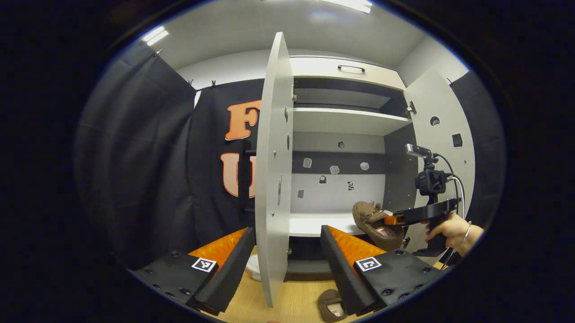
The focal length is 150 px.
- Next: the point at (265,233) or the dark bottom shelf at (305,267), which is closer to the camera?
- The point at (265,233), it seems.
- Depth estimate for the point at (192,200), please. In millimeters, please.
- Somewhere near 875 millimeters.
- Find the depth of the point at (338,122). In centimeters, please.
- Roughly 53.6 centimeters from the viewpoint.
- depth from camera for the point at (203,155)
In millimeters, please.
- It's about 946 millimeters away.
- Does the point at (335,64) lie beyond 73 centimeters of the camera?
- no
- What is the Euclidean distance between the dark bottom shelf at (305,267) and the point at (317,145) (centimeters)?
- Somewhere around 61.5 centimeters.
